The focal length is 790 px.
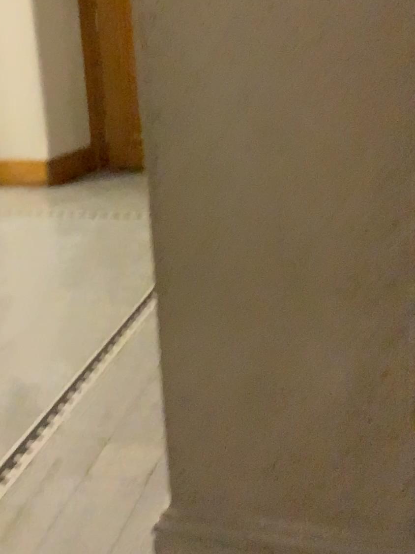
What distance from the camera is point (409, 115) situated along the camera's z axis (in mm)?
1412

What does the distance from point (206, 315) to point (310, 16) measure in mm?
632

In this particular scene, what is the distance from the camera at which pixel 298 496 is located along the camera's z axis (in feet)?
5.69

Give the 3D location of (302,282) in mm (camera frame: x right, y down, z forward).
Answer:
(187, 10, 1569)

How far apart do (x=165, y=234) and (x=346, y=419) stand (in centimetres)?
52

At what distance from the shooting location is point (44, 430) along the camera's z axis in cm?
275

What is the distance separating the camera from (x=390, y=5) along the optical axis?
1356 mm

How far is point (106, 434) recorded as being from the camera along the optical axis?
272 centimetres

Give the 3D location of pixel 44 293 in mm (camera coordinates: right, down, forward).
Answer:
(-837, 85, 4026)

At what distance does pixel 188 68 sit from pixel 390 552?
1.07 meters

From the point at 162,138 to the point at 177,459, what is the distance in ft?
2.35

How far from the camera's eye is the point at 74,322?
3640 millimetres

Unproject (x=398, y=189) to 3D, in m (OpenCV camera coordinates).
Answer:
(0.35, -0.16, 1.45)

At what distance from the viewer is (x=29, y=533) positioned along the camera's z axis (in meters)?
2.25

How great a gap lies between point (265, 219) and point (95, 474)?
129 cm

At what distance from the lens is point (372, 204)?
4.85 ft

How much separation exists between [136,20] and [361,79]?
44cm

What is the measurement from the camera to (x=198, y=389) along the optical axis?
5.61ft
